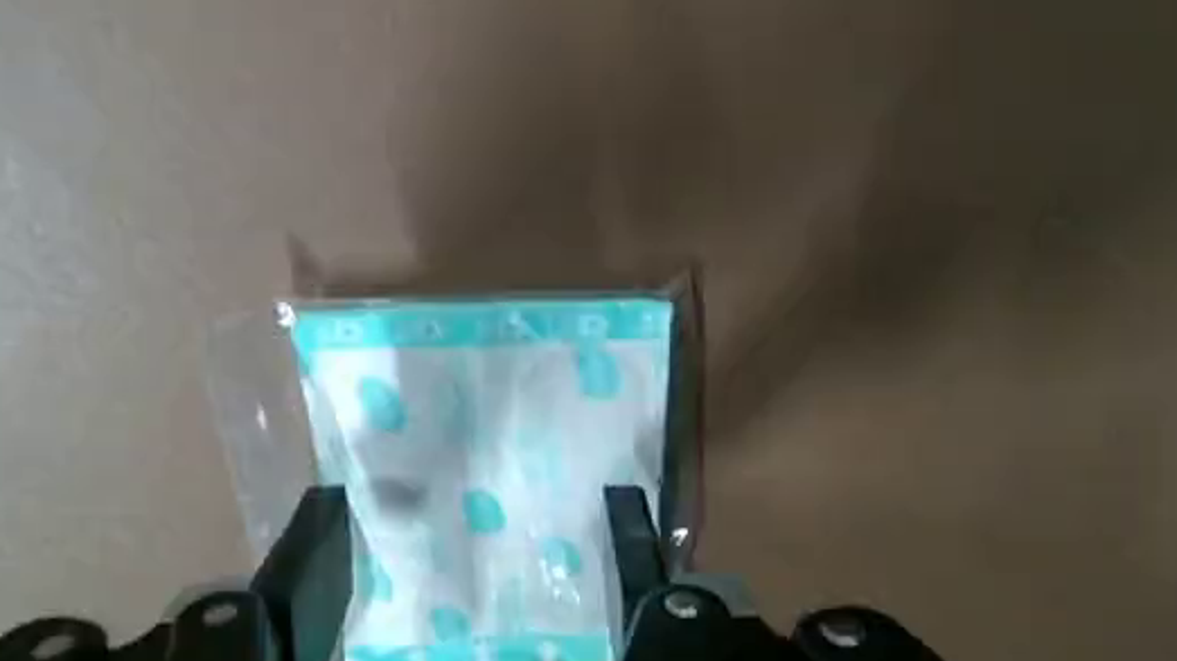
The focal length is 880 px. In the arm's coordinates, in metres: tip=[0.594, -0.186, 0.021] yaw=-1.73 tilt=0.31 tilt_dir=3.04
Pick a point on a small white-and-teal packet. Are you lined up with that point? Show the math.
Small white-and-teal packet: pixel (472, 425)
Going straight down, the gripper lands at: (481, 486)
Error right in the image ≈ -0.001 m
Error up in the image ≈ 0.014 m
Image right, in the arm's axes = (cos(yaw), sin(yaw)) = (cos(-1.73), sin(-1.73)) = (-0.159, -0.987)
Image up, in the arm's axes = (-sin(yaw), cos(yaw)) = (0.987, -0.159)
Move = error right × image right + error up × image up = -0.001 × (-0.159, -0.987) + 0.014 × (0.987, -0.159) = (0.014, -0.001) m
New position = tip + move = (0.594, -0.186) + (0.014, -0.001) = (0.608, -0.187) m
Distance to move = √(0.014² + (-0.001)²) = 0.014 m
Lined up (within 0.02 m)? 0.014 < 0.02, so yes
